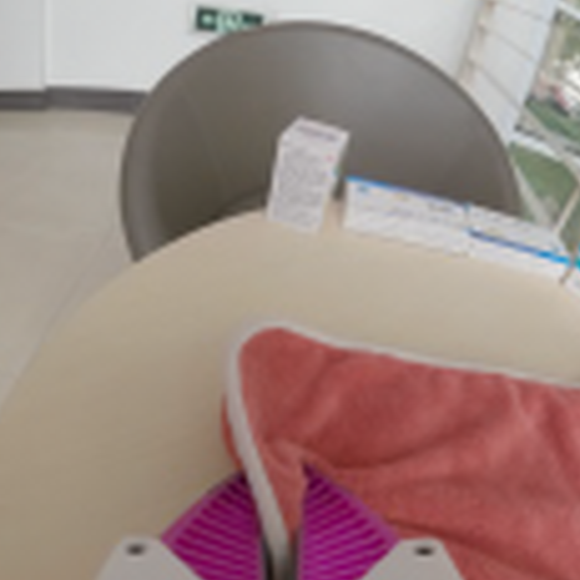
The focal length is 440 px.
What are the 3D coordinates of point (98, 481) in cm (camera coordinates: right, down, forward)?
(-9.1, 9.1, 18.2)

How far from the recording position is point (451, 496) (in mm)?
172

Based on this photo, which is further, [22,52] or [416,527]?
[22,52]

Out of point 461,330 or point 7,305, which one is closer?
point 461,330

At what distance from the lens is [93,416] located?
207 mm

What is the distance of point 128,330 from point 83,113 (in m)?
2.426

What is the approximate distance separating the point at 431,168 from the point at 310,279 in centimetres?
72.6

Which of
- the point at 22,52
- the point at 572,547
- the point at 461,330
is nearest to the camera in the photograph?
the point at 572,547

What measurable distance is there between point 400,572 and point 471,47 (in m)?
2.084

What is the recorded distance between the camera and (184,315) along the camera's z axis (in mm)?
267

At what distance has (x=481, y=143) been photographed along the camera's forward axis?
866mm

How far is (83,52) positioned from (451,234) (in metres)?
2.420

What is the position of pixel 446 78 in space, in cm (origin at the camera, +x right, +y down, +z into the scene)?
(34.9, -47.4, 86.2)

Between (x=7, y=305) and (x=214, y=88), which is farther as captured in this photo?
(x=7, y=305)

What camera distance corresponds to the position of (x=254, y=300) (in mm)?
284

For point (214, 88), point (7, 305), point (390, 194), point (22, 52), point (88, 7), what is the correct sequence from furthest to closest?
1. point (22, 52)
2. point (88, 7)
3. point (7, 305)
4. point (214, 88)
5. point (390, 194)

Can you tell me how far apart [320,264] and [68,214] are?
4.857ft

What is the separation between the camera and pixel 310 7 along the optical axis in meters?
1.749

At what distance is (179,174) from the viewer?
2.571ft

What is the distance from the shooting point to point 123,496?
180 mm

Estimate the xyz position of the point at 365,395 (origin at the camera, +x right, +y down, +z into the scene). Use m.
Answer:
(0.039, 0.054, 0.218)

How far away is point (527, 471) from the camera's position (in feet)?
0.624

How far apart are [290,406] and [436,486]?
0.263 feet
